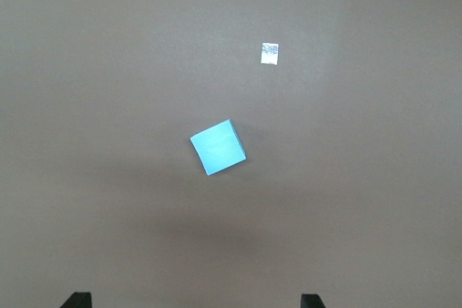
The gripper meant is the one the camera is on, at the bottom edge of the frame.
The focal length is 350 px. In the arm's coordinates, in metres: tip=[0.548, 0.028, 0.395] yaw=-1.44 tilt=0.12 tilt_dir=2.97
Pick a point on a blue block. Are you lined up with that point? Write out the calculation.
Blue block: pixel (219, 147)
Where the gripper would land: (221, 161)
Offset right in the image ≈ -0.002 m
Offset up in the image ≈ 0.020 m
Image right, in the arm's axes = (cos(yaw), sin(yaw)) = (cos(-1.44), sin(-1.44)) = (0.130, -0.991)
Image up, in the arm's axes = (-sin(yaw), cos(yaw)) = (0.991, 0.130)
Move = offset right · image right + offset up · image up = -0.002 · (0.130, -0.991) + 0.020 · (0.991, 0.130) = (0.020, 0.005) m
New position = tip + move = (0.548, 0.028) + (0.020, 0.005) = (0.568, 0.033) m
Length of the move = √(0.020² + 0.005²) = 0.021 m
Lined up (within 0.02 m)? 0.021 ≥ 0.02, so no
